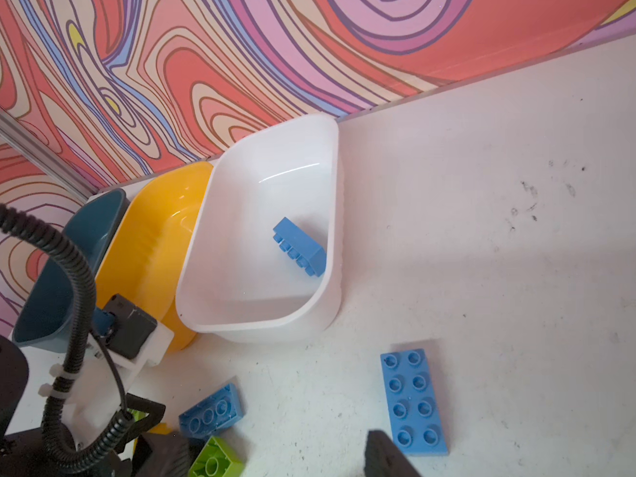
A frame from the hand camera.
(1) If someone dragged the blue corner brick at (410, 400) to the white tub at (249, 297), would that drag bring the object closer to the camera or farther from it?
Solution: Farther.
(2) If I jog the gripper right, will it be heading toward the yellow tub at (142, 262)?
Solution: No.
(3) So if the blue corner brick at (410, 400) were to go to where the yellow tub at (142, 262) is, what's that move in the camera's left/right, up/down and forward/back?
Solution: Left by 29.0 centimeters, up by 9.0 centimeters, forward by 25.9 centimeters.
